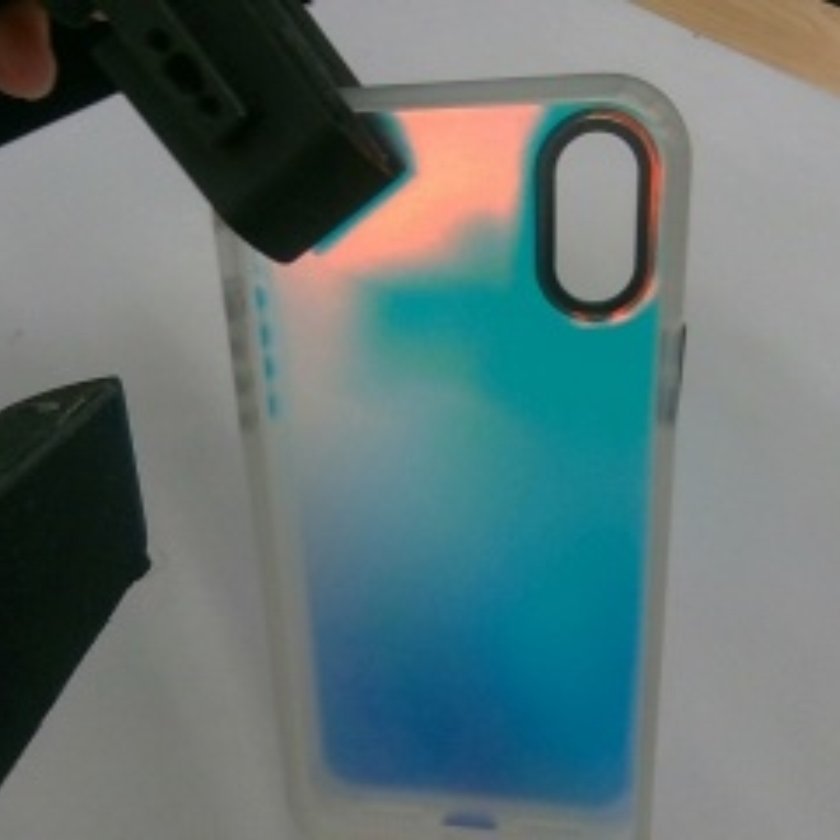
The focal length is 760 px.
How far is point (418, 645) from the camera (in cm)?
14.0
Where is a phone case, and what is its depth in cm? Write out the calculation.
Position in the image: (460, 393)
Endpoints: (250, 458), (670, 458)
Size in pixels = 670 - 250 = 420 px
Actual size ≈ 7.1 cm
Distance = focal length * actual size / size in pixels = 760 * 7.1 / 420 = 12.8 cm
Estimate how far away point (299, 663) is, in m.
0.144
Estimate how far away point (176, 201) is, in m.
0.374
